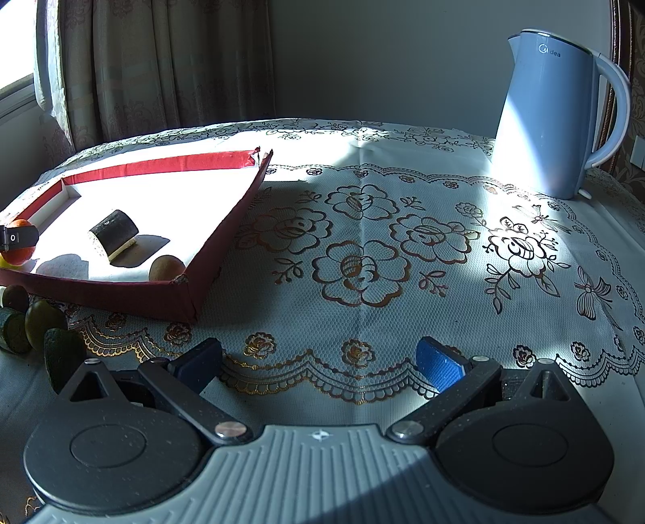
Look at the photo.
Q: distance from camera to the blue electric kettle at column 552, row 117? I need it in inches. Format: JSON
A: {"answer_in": 10.4}
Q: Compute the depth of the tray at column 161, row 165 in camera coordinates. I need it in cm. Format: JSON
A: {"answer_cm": 29.1}
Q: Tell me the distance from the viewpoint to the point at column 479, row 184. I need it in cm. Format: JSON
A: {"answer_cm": 31.5}
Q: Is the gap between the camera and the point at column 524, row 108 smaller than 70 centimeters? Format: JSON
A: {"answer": true}
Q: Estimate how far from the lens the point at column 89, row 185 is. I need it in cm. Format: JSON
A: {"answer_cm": 30.4}
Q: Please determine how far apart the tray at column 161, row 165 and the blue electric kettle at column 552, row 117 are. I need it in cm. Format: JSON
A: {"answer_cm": 48.3}
